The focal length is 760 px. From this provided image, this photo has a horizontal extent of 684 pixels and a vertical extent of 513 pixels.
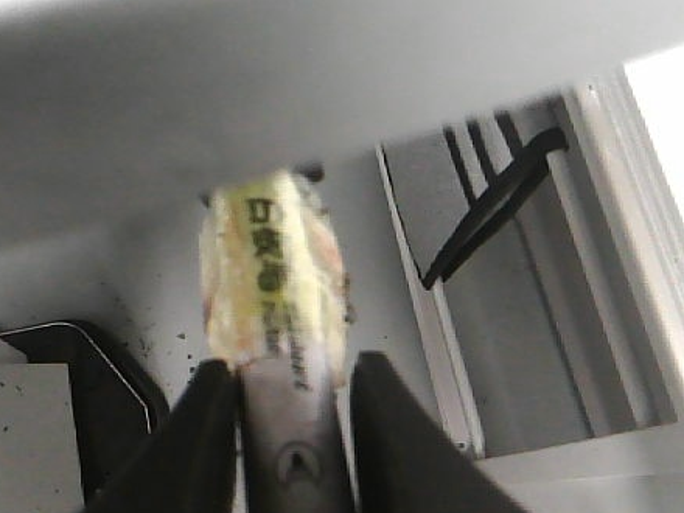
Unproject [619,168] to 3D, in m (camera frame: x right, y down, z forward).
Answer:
(0.099, -0.032, 0.279)

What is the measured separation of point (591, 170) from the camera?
0.293 metres

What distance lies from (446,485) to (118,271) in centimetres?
108.8

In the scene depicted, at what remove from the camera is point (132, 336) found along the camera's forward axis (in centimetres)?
108.3

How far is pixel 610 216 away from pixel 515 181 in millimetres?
174

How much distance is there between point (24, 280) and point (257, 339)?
107.2cm

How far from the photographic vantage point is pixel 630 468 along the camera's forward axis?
0.386 m

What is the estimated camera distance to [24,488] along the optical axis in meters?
0.701

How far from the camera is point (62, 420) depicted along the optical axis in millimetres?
818

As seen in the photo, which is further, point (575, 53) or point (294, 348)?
point (294, 348)

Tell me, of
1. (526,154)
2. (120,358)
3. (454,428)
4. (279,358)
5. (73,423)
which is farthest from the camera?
(120,358)

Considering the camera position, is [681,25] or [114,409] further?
[114,409]

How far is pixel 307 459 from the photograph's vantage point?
0.106 m

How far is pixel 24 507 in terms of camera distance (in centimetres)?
69.3

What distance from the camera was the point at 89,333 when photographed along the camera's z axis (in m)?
0.962

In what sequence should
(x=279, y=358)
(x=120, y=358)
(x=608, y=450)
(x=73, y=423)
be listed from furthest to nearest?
(x=120, y=358), (x=73, y=423), (x=608, y=450), (x=279, y=358)

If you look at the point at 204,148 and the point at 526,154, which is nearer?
the point at 204,148

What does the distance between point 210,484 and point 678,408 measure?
21.9 centimetres

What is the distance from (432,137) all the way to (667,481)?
0.287 meters

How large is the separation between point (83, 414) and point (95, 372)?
55 mm

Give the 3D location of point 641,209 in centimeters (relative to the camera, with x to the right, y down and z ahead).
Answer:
(10.4, -1.7, 27.4)

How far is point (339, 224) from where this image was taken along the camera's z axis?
46.03 inches

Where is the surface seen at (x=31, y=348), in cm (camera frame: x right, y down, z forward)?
(-38.1, 11.4, 92.7)
